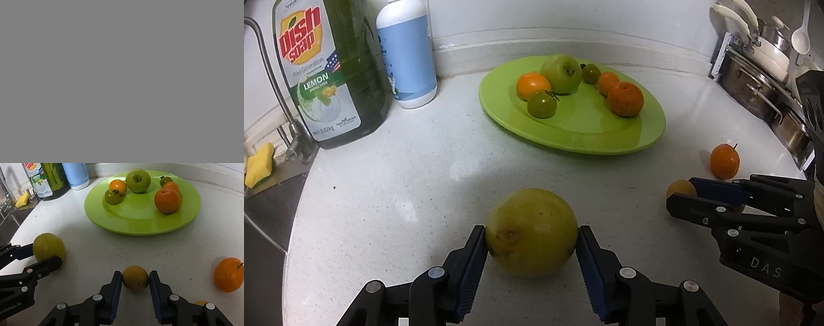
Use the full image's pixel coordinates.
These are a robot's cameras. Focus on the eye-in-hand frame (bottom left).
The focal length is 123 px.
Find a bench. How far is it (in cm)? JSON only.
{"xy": [173, 247], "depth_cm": 16.2}
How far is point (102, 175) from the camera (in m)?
0.331
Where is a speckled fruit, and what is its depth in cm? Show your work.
Position in the image: (135, 277)
Edge pixels: (125, 268), (145, 288)
Size in pixels = sqrt((145 - 125)^2 + (288 - 268)^2) = 28 px
True size ≈ 2.8 cm
Distance from the camera = focal length * true size / size in pixels = 123 * 2.8 / 28 = 12.3 cm
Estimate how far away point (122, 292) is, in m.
0.131
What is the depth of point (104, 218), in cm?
18.5
